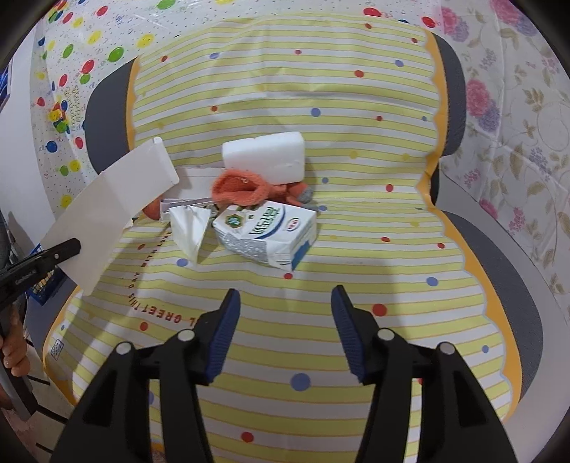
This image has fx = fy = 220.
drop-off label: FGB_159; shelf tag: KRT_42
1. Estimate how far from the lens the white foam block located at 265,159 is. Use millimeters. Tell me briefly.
Depth: 257 mm.
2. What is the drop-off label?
FGB_159
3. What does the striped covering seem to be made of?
printed fabric
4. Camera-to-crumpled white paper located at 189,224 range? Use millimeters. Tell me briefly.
Looks like 238 mm.
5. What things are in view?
striped cover, white block, patterned box, reddish twisted item, small white piece, white slab, black gripper fingers
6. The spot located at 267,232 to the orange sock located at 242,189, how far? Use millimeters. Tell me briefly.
About 65 mm, straight-line.
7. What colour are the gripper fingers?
The gripper fingers are black.
